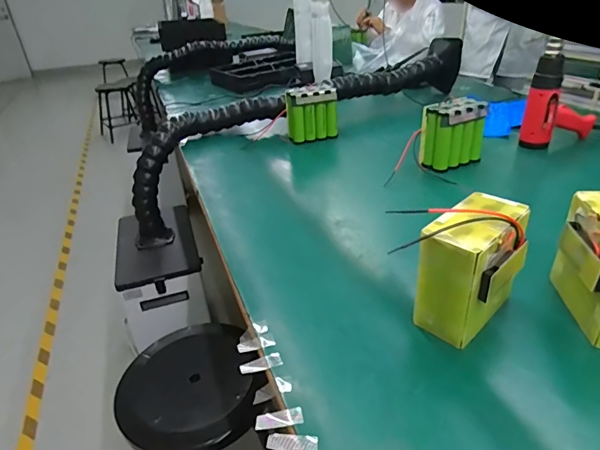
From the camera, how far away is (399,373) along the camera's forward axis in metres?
0.494

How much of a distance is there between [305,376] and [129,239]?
1012 millimetres

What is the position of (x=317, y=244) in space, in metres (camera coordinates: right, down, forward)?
(0.031, 0.035, 0.732)

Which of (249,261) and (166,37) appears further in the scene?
(166,37)

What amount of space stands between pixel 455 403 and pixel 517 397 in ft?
0.235

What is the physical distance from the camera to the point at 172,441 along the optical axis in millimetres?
764

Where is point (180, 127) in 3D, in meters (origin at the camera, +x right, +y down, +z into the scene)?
(-0.367, -0.299, 1.281)

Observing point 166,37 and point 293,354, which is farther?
point 166,37

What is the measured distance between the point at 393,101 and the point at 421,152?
0.770 metres

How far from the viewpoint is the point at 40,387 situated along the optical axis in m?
1.430

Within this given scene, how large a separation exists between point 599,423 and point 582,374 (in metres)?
0.063

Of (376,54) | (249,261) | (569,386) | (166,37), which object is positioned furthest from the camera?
(166,37)

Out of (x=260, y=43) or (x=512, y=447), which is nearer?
(x=512, y=447)

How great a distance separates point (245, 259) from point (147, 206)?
701 mm

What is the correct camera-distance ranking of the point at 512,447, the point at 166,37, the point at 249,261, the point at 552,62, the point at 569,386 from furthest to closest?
the point at 166,37 > the point at 552,62 > the point at 249,261 > the point at 569,386 > the point at 512,447

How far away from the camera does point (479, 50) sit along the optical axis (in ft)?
7.087

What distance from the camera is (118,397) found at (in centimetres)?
84.6

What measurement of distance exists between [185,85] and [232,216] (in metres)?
1.377

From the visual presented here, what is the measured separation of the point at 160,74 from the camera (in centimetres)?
221.0

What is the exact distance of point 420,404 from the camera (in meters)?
0.456

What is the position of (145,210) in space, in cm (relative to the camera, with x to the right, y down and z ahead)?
(-47.5, -4.5, 128.1)

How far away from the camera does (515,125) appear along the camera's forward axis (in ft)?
3.795

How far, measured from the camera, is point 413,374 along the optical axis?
0.490m
